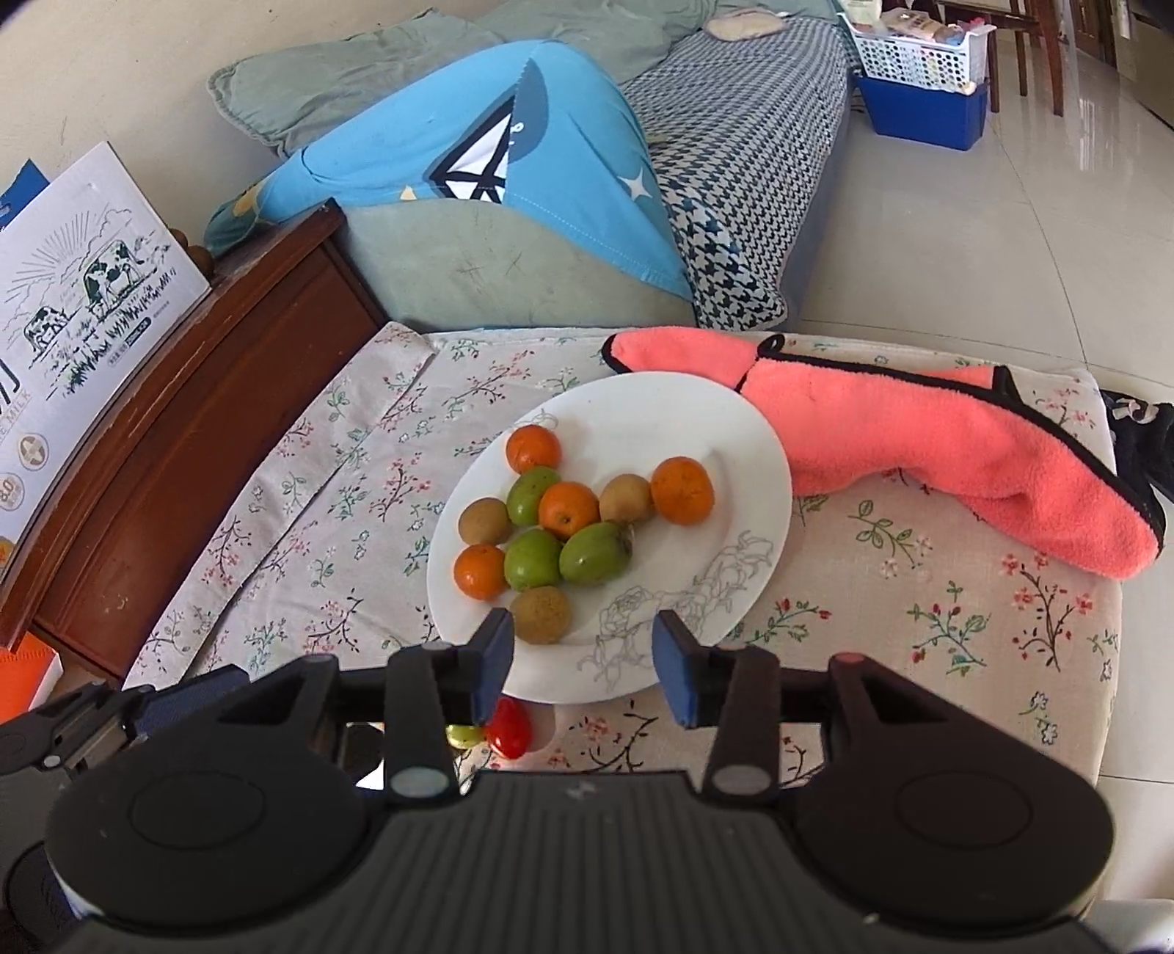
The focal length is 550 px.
If the pink towel at x=960, y=428 swapped spots with whatever lies at the centre of the frame, would the pink towel at x=960, y=428 head right or left? Answer: left
If this photo were rotated 180 degrees, would the pink towel at x=960, y=428 end up left of centre? Answer: yes
